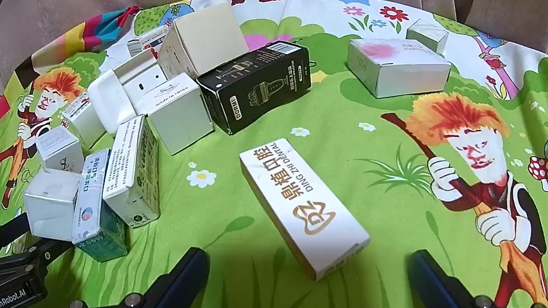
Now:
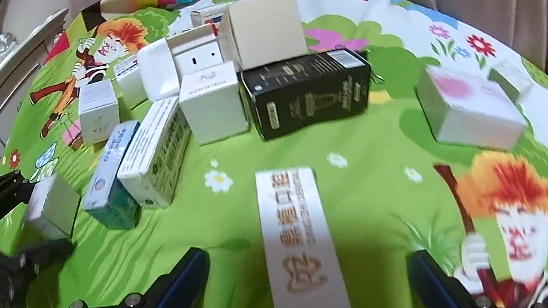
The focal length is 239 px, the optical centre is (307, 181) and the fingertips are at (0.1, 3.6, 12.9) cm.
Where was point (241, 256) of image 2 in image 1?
[247, 231]
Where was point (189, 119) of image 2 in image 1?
[158, 131]
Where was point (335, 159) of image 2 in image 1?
[298, 132]
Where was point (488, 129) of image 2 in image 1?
[418, 76]
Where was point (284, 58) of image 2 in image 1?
[230, 59]
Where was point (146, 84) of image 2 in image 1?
[101, 117]
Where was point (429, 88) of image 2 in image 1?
[358, 58]
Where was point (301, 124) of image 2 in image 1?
[259, 113]
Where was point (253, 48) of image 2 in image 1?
[204, 54]
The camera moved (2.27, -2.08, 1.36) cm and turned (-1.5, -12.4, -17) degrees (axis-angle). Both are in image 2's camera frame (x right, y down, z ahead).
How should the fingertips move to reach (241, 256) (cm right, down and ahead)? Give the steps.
In image 1: (247, 231)
Lens distortion: small
Without the rotation = (247, 231) rotated by (1.5, 12.4, 17) degrees = (289, 211)
Shift in x = 289 - 241 = 48 px
Pixels from centre = 289 - 307 = -18 px
Depth = (focal length * move right - pixels from centre * move ahead) / shift = (239 * 2.27 - (-18) * 1.36) / 48 = (542.53 - (-24.48)) / 48 = 567.01 / 48 = 11.8 cm
Right of the camera: about -3.5 cm
Down from the camera: about 3.9 cm
Offset = (right, down, depth) - fingertips = (-3.5, 3.9, 11.8) - (0.1, 3.6, 12.9) = (-3.6, 0.3, -1.1) cm
Would closing now pinch that exact spot? maybe
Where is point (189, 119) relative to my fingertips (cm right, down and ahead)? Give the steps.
In image 1: (158, 131)
Lens distortion: too large to triangulate
Depth: about 13.7 cm
Right of the camera: about -7.6 cm
Down from the camera: about -4.0 cm
Offset = (right, down, depth) - fingertips = (-7.6, -4.0, 13.7) - (0.1, 3.6, 12.9) = (-7.7, -7.6, 0.8) cm
Would closing now pinch that exact spot? no
